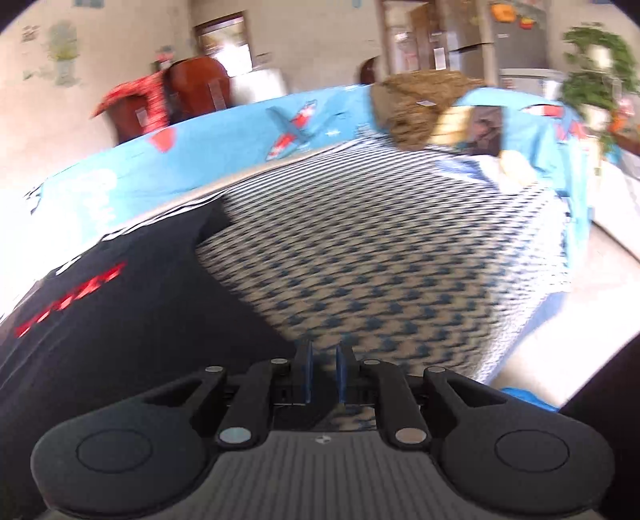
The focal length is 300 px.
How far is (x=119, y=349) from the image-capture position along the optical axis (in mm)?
231

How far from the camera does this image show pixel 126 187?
0.499 meters

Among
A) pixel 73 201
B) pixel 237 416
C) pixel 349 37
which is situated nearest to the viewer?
pixel 237 416

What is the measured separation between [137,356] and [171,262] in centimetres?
15.6

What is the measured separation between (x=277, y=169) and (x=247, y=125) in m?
0.141

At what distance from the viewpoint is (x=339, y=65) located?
3050 mm

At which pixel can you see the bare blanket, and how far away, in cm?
(380, 260), 29.8 cm

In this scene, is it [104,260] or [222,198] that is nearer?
[104,260]

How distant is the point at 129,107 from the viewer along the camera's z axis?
107.9cm

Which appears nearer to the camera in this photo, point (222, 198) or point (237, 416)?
point (237, 416)

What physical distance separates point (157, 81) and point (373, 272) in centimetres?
137.2

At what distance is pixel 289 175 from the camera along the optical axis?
1.853ft

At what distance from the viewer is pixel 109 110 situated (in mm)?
1077

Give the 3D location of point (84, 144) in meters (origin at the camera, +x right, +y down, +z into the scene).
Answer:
(-1.235, -0.693, 1.056)

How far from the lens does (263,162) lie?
0.651 meters

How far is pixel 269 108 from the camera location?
2.085 ft

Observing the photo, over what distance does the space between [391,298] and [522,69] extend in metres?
2.017

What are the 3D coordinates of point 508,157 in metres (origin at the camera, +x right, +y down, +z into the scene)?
(0.271, -0.175, 0.348)
